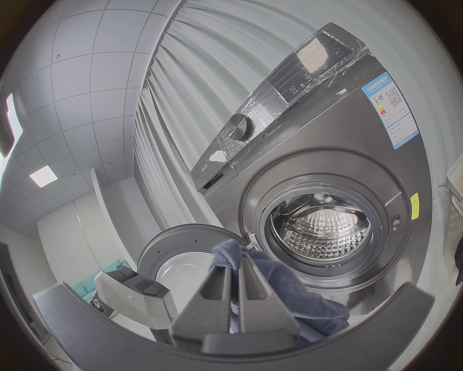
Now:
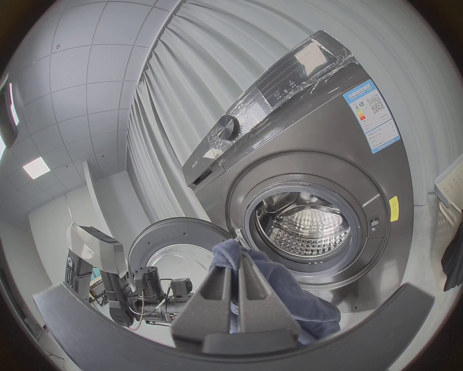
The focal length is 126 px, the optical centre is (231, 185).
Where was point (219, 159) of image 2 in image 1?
[231, 161]
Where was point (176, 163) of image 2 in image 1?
[184, 168]
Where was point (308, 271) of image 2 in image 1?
[326, 275]
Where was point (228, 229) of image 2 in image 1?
[241, 235]
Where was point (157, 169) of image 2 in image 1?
[164, 174]
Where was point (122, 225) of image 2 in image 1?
[131, 231]
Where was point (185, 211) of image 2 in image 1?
[196, 217]
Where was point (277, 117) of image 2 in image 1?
[294, 113]
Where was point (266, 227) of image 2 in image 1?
[279, 231]
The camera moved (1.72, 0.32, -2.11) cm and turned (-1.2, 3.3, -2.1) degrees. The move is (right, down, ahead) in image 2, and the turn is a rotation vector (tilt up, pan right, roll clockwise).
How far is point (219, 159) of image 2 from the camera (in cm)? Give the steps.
Same point in image 1: (231, 161)
Lens distortion: small
With the camera's turn undone = (231, 161) rotated by (1.2, -3.3, 2.1) degrees = (225, 158)
Parallax in x = 225 - 219 = 6 px, too small to triangulate
Depth by eye ≈ 33.9 cm
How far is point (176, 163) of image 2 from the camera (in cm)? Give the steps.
Same point in image 1: (184, 168)
Lens distortion: small
With the camera's turn undone = (184, 168) rotated by (1.2, -3.3, 2.1) degrees = (176, 163)
Parallax in x = 176 - 176 = 0 px, too small to triangulate
Depth by eye ≈ 135.9 cm
